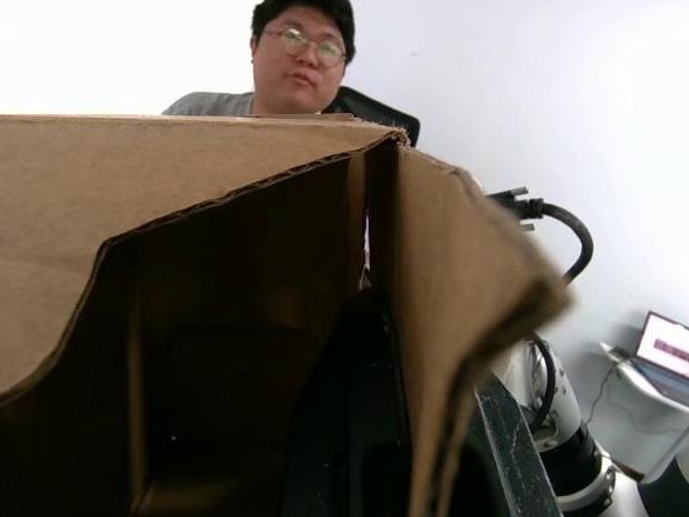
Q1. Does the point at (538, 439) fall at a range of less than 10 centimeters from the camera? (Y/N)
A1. N.

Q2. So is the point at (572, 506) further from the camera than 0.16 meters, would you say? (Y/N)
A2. Y.

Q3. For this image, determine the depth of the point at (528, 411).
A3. The point at (528, 411) sits about 28.7 centimeters away.

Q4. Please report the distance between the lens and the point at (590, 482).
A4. Around 31.8 centimeters.

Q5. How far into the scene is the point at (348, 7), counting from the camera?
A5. It's about 95.0 centimeters away.

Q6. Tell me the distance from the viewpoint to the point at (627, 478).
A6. It's 34.7 centimeters away.

